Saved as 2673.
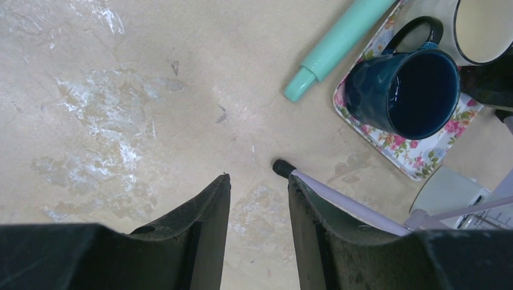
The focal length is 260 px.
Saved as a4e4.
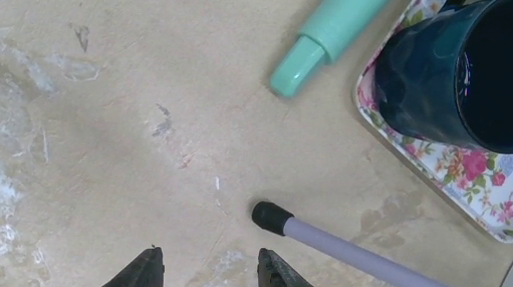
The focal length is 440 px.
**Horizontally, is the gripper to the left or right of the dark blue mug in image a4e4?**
Left

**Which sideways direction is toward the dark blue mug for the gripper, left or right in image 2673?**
Right

